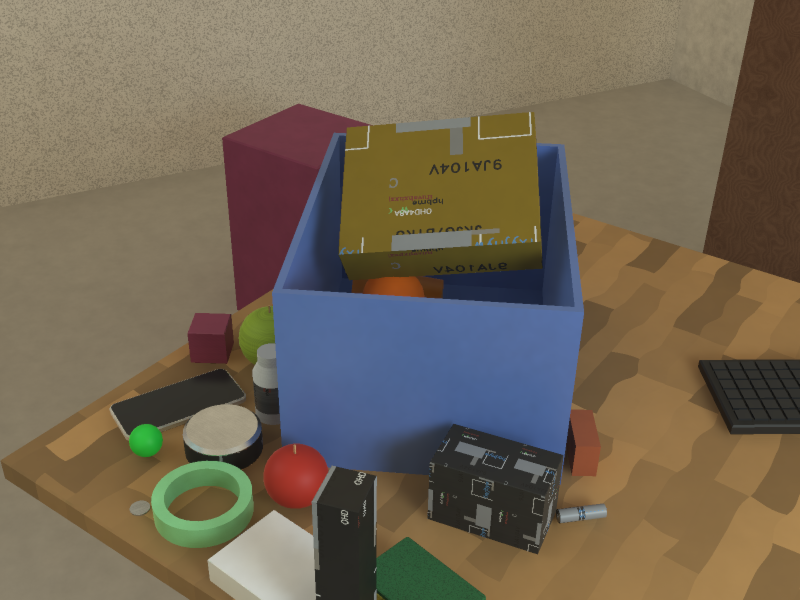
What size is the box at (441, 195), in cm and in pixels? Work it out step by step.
Real size ≈ 21.9 cm
Opposite edges: (342, 202), (538, 190)
Size in the image = √((538 - 342)² + (202 - 190)²) = 196 px
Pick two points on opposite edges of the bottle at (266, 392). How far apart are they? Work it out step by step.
Real size ≈ 9.4 cm
Opposite edges: (263, 345), (268, 424)
Size in the image = √((268 - 263)² + (424 - 345)²) = 79 px
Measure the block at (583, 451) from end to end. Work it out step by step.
Real size ≈ 7.2 cm
Opposite edges: (583, 410), (583, 475)
Size in the image = 475 - 410 = 65 px
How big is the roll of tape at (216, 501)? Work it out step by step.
Real size ≈ 9.9 cm
Opposite edges: (153, 512), (252, 496)
Size in the image = √((252 - 153)² + (512 - 496)²) = 100 px
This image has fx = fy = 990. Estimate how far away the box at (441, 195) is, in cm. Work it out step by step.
Depth = focal length · real size / size in the image = 990 · 21.9 / 196 = 110.6 cm
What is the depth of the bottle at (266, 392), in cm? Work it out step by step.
Depth = focal length · real size / size in the image = 990 · 9.4 / 79 = 117.8 cm
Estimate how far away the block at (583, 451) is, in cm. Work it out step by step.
Depth = focal length · real size / size in the image = 990 · 7.2 / 65 = 109.7 cm
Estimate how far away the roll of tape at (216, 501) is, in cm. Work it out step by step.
Depth = focal length · real size / size in the image = 990 · 9.9 / 100 = 98.0 cm
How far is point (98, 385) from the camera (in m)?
2.614
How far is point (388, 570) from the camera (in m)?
0.909
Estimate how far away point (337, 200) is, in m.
1.306
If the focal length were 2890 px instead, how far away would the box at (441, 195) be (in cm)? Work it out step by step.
Depth = focal length · real size / size in the image = 2890 · 21.9 / 196 = 322.9 cm
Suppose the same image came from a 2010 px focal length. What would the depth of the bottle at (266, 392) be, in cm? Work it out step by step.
Depth = focal length · real size / size in the image = 2010 · 9.4 / 79 = 239.2 cm
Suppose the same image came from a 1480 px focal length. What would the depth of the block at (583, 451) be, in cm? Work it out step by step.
Depth = focal length · real size / size in the image = 1480 · 7.2 / 65 = 163.9 cm
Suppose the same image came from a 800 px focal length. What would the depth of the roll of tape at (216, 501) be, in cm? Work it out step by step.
Depth = focal length · real size / size in the image = 800 · 9.9 / 100 = 79.2 cm
